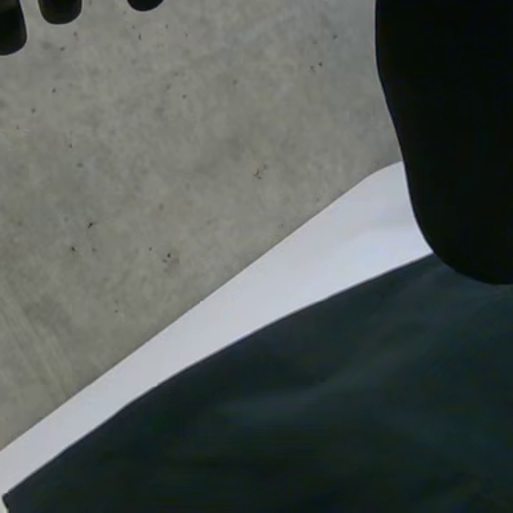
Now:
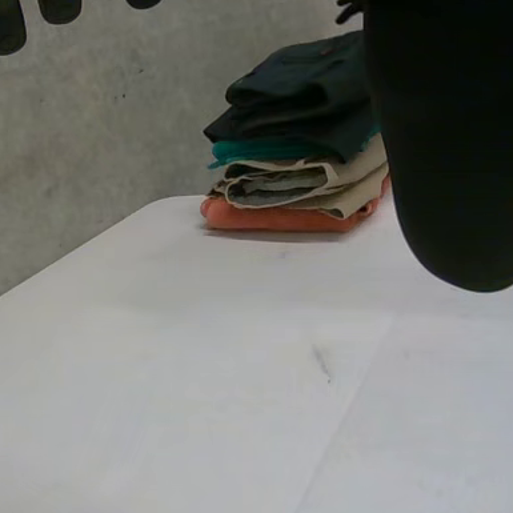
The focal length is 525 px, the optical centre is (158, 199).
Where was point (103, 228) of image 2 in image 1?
[322, 206]
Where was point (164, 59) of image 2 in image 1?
[359, 18]
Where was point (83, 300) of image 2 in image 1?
[315, 270]
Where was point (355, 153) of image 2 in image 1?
out of view
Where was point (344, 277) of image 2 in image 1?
out of view
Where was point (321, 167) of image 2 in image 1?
out of view
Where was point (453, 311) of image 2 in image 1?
out of view
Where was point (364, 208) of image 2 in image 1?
out of view
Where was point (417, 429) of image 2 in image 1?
out of view
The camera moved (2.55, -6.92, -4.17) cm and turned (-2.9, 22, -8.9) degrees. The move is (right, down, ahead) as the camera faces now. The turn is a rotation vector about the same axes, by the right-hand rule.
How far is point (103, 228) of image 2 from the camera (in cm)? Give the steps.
Match in image 1: (322, 206)
Lens distortion: small
Without the rotation = (322, 206) rotated by (2.9, -22, 8.9) degrees = (115, 188)
Parallax in y = 188 - 228 = -40 px
Pixels from centre = 188 - 199 = -11 px
Depth = (focal length * move down - pixels from centre * move ahead) / parallax = (525 * (-6.92) - (-11) * (-4.17)) / (-40) = (-3633 - 45.87) / (-40) = -3678.87 / (-40) = 92.0 cm
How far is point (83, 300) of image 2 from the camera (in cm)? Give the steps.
Match in image 1: (315, 270)
Lens distortion: small
Without the rotation = (315, 270) rotated by (2.9, -22, 8.9) degrees = (99, 248)
Parallax in y = 248 - 300 = -52 px
Pixels from centre = 248 - 199 = 49 px
Depth = (focal length * move down - pixels from centre * move ahead) / parallax = (525 * (-6.92) - 49 * (-4.17)) / (-52) = (-3633 - (-204.33)) / (-52) = -3428.67 / (-52) = 65.9 cm
